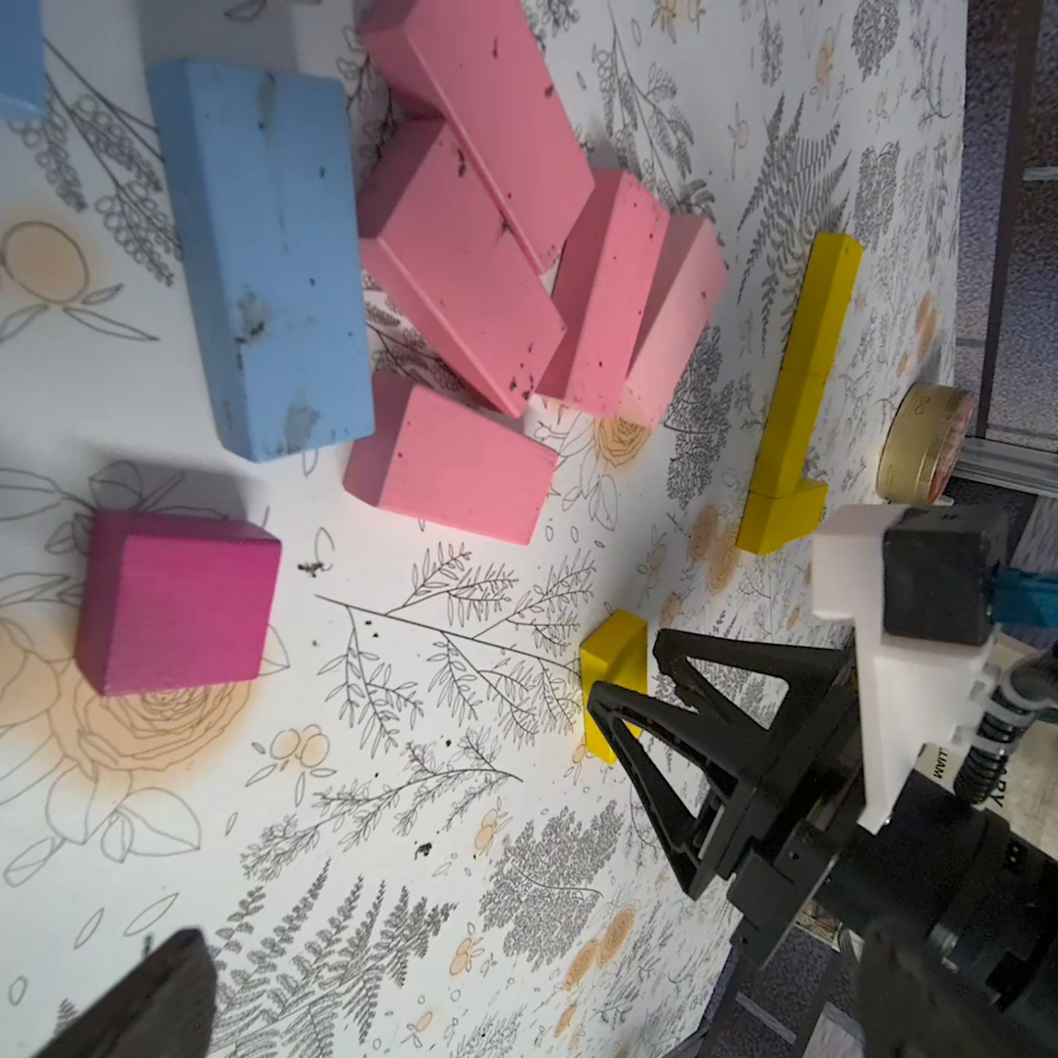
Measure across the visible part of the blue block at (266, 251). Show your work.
Physical size ≈ 3.1 cm
Endpoints: (184, 268), (357, 234)
Apparent size = √((357 - 184)² + (268 - 234)²) = 176 px
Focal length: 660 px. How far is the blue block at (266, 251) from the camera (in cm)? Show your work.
Distance from the camera = focal length × physical size / apparent size = 660 × 3.1 / 176 = 11.6 cm
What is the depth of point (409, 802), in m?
0.219
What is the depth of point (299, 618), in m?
0.164
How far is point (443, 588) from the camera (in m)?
0.199
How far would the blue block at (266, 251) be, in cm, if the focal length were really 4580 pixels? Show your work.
Distance from the camera = focal length × physical size / apparent size = 4580 × 3.1 / 176 = 80.7 cm
